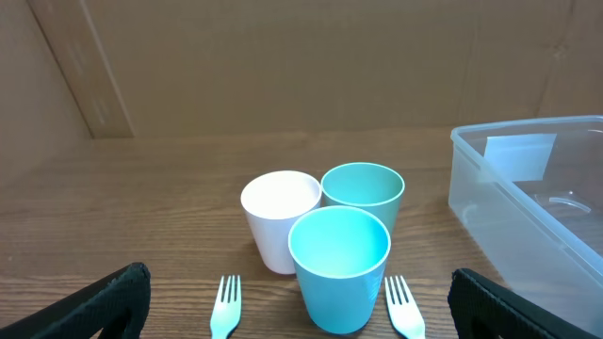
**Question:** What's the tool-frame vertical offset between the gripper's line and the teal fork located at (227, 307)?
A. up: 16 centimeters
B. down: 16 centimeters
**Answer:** B. down: 16 centimeters

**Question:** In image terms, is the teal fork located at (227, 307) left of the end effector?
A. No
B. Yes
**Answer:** B. Yes

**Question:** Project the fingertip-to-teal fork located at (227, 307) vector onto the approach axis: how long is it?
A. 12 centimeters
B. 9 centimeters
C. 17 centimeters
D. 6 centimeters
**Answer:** A. 12 centimeters

